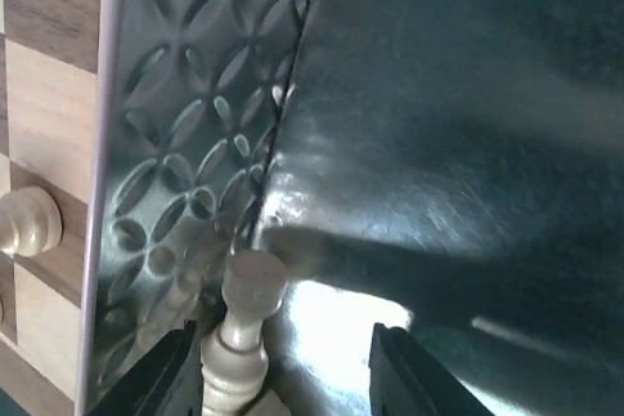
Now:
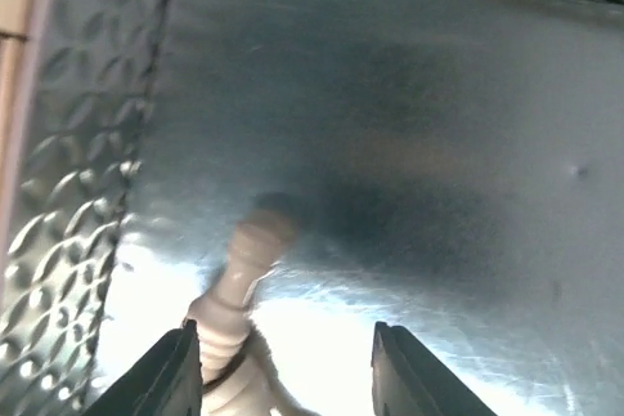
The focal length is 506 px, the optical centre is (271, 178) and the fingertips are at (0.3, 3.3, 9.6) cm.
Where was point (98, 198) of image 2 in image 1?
[235, 135]
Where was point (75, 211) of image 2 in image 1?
[203, 153]
